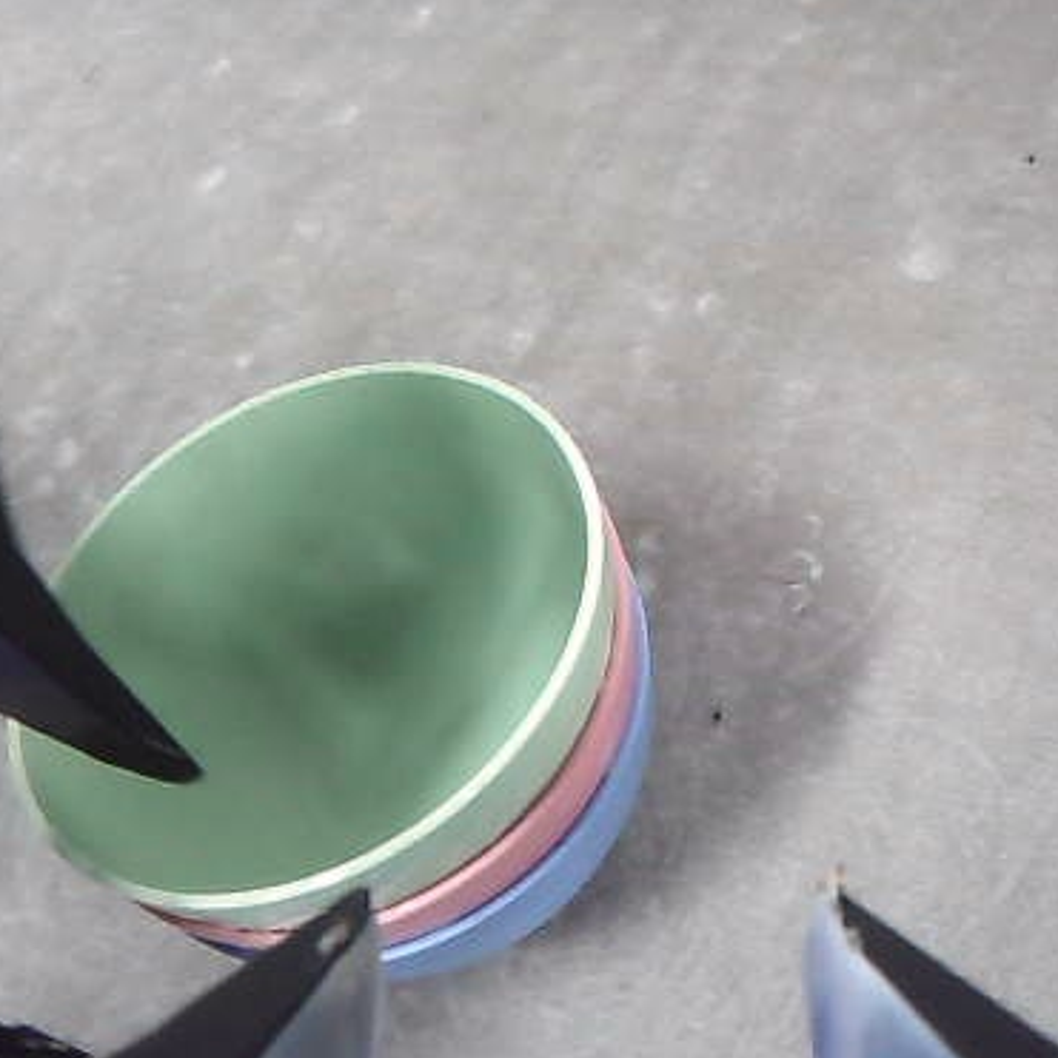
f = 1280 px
the green bowl est. width: 14.3 cm.
